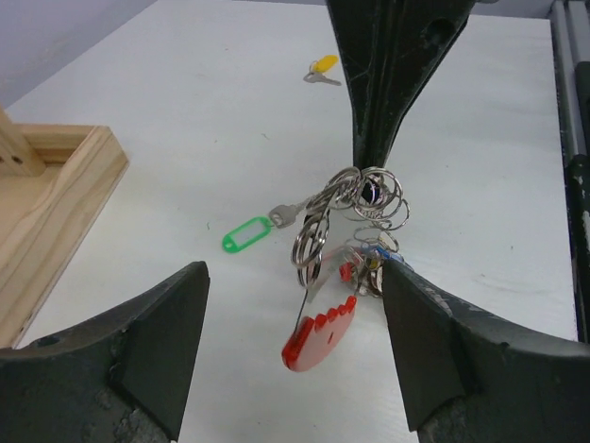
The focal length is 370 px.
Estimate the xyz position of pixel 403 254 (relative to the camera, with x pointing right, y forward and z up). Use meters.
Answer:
(0.091, 0.308, -0.028)

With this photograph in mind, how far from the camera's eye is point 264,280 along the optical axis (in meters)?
0.305

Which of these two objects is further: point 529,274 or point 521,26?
point 521,26

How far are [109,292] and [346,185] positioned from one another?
24.5cm

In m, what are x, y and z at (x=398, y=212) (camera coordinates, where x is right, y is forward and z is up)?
(0.095, 0.337, 0.008)

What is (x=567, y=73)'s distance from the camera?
448mm

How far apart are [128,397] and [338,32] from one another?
11.7cm

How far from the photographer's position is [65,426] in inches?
2.43

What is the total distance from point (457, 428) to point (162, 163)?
15.50 inches

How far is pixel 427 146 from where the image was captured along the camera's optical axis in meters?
0.390

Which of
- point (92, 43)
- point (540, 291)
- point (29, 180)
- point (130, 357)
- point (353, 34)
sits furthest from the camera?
point (92, 43)

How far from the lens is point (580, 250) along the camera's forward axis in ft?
0.971

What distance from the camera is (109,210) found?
14.71 inches

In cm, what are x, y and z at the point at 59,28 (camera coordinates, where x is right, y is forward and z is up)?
(-38.2, 59.5, 31.3)

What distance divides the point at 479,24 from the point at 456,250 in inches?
17.37

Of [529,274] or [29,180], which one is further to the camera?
[29,180]

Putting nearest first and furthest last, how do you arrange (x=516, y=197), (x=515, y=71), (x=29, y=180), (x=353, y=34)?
(x=353, y=34) → (x=516, y=197) → (x=29, y=180) → (x=515, y=71)

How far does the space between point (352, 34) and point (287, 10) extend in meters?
0.617

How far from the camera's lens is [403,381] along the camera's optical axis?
0.392 feet

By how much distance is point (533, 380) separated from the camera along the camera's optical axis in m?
0.053

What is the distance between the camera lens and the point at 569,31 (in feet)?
1.706

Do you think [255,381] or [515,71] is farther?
[515,71]

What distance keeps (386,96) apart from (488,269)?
21.9 cm
